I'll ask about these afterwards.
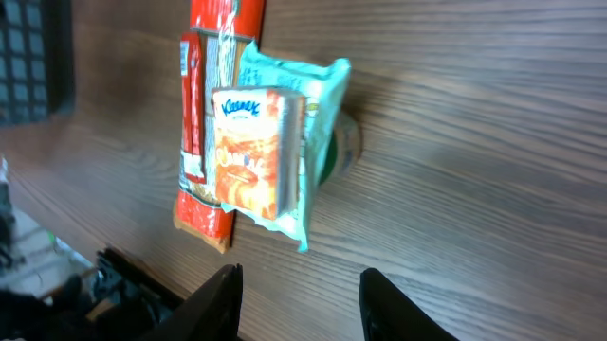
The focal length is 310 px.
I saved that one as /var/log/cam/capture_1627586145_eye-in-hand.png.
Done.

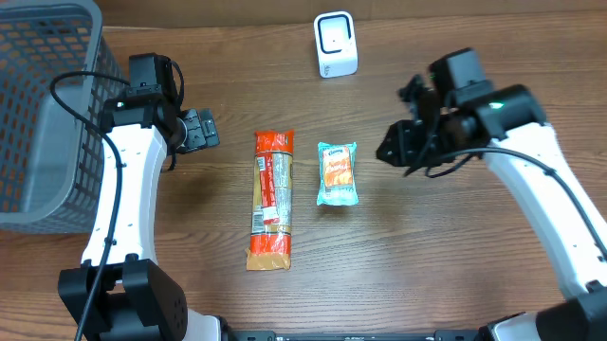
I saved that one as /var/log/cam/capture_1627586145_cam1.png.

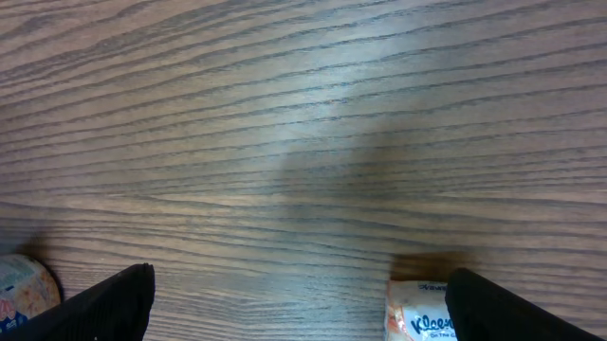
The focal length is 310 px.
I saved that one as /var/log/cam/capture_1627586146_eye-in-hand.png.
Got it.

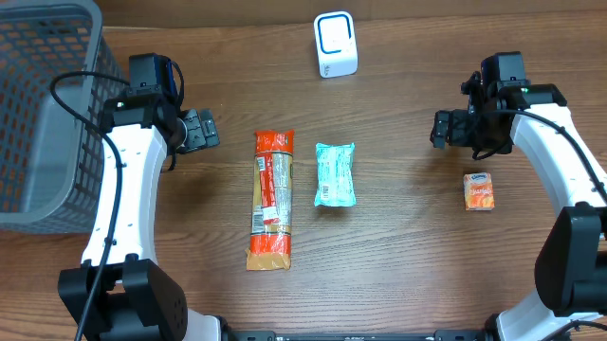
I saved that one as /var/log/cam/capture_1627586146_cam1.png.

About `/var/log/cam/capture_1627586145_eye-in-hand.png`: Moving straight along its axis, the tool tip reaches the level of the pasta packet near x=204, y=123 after 24.8 centimeters.
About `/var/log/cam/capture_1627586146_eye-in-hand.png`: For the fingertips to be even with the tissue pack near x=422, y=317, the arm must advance 3.5 centimeters.
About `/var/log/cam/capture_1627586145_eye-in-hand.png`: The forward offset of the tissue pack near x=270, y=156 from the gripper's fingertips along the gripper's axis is 8.4 centimeters.
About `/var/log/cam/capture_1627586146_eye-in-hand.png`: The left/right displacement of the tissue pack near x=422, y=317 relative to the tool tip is 6.0 centimeters right.
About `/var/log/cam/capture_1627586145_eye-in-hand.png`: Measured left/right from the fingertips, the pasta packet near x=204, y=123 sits 10.5 centimeters left.
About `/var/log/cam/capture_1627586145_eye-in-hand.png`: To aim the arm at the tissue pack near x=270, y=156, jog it 1.7 centimeters left and 0.7 centimeters up.
